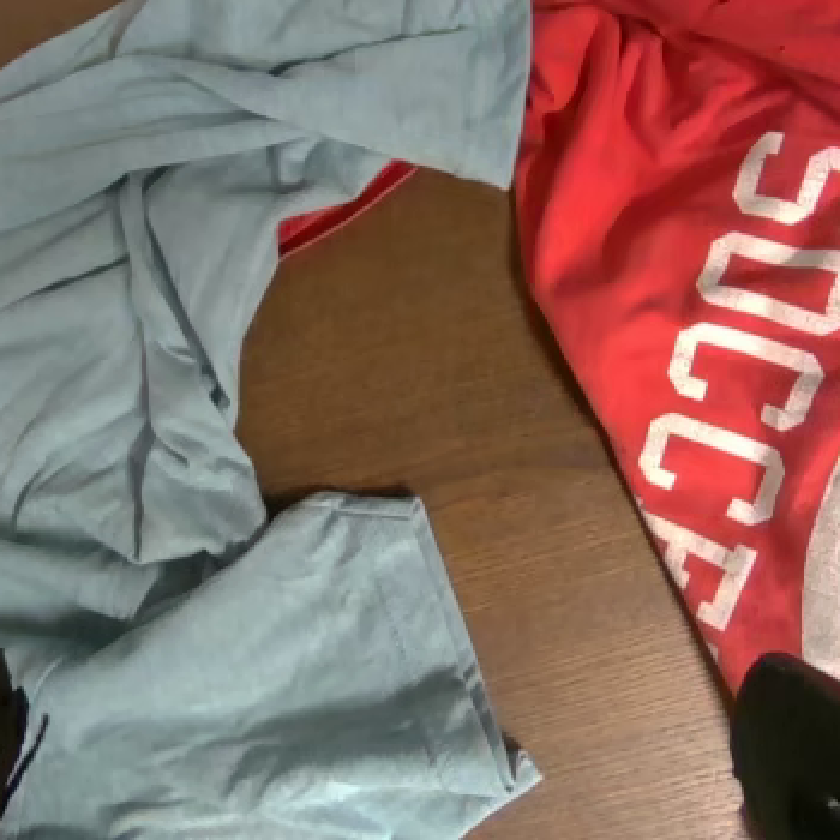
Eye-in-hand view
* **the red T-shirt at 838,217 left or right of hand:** right
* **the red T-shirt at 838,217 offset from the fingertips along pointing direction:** 19.6 cm
